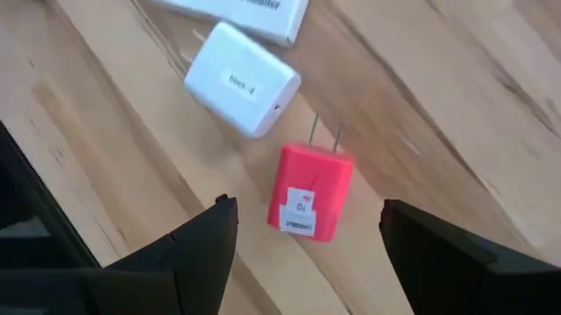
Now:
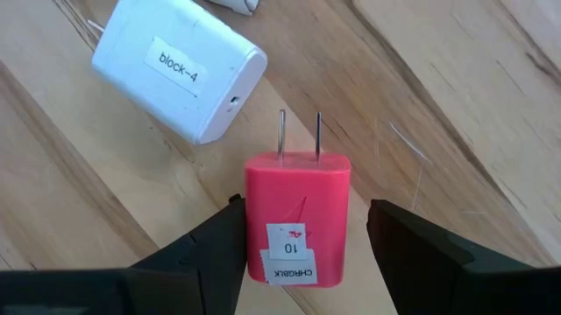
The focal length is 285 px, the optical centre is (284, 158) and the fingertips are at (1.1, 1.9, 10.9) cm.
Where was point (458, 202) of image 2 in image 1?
[446, 189]
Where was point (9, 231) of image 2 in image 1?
[103, 201]
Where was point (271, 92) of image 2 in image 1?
[304, 104]
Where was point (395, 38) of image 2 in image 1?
[397, 65]
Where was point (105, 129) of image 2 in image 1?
[180, 129]
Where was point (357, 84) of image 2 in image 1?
[369, 100]
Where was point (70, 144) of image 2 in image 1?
[154, 138]
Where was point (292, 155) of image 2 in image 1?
[316, 147]
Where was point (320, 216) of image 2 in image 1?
[327, 189]
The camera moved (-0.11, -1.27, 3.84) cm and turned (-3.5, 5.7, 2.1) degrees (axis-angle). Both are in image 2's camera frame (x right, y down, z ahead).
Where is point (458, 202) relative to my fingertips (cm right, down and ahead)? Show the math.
Match in image 1: (446, 189)
Lens distortion: small
Corrected for the turn = (446, 189) rotated by (3.5, -5.7, -2.1) degrees = (410, 165)
Parallax in x = 410 - 458 = -48 px
Pixels from centre = 410 - 284 = 126 px
Depth = (focal length * move right - pixels from centre * move ahead) / parallax = (285 * (-0.11) - 126 * 3.84) / (-48) = (-31.35 - 483.84) / (-48) = -515.19 / (-48) = 10.7 cm
Right of the camera = (x - centre x) * depth / focal length = (458 - 284) * 10.7 / 285 = 6.5 cm
Down from the camera = (y - centre y) * depth / focal length = (202 - 158) * 10.7 / 285 = 1.7 cm
Offset = (right, down, depth) - fingertips = (6.5, 1.7, 10.7) - (1.1, 1.9, 10.9) = (5.4, -0.2, -0.2) cm
Between the fingers? no
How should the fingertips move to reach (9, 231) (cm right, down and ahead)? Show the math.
Match in image 1: (103, 201)
Lens distortion: small
Corrected for the turn = (103, 201) rotated by (3.5, -5.7, -2.1) degrees = (64, 193)
Parallax in x = 64 - 9 = 55 px
Pixels from centre = 64 - 284 = -220 px
Depth = (focal length * move right - pixels from centre * move ahead) / parallax = (285 * (-0.11) - (-220) * 3.84) / 55 = (-31.35 - (-844.8)) / 55 = 813.45 / 55 = 14.8 cm
Right of the camera ≈ -14.5 cm
Down from the camera ≈ 3.8 cm
Offset = (right, down, depth) - fingertips = (-14.5, 3.8, 14.8) - (1.1, 1.9, 10.9) = (-15.6, 1.9, 3.9) cm
Between the fingers? no
